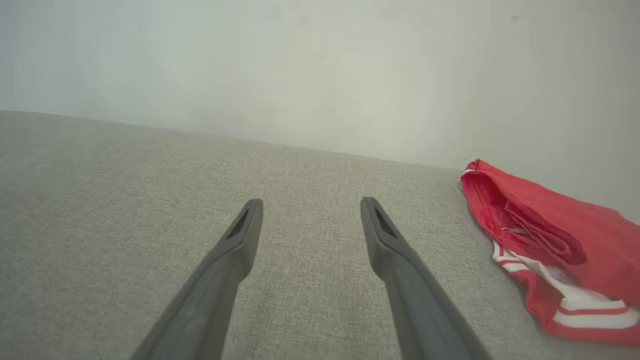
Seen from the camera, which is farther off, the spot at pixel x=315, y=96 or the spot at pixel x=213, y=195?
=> the spot at pixel x=315, y=96
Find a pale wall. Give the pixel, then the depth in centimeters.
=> x=320, y=60, 44cm
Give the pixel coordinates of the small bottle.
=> not found
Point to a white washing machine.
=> no white washing machine in view
